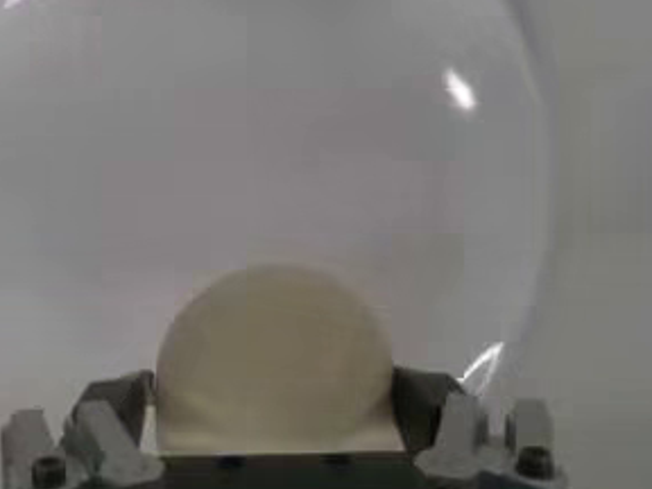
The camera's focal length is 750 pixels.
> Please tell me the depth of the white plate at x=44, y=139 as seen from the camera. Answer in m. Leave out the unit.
0.313
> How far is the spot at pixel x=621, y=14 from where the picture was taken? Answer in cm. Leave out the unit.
38.8
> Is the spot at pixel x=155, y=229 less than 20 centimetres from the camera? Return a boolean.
false
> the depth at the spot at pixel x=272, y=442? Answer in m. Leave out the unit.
0.225
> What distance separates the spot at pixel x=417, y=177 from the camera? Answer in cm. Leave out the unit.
36.2
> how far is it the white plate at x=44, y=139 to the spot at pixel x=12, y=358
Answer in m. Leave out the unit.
0.098
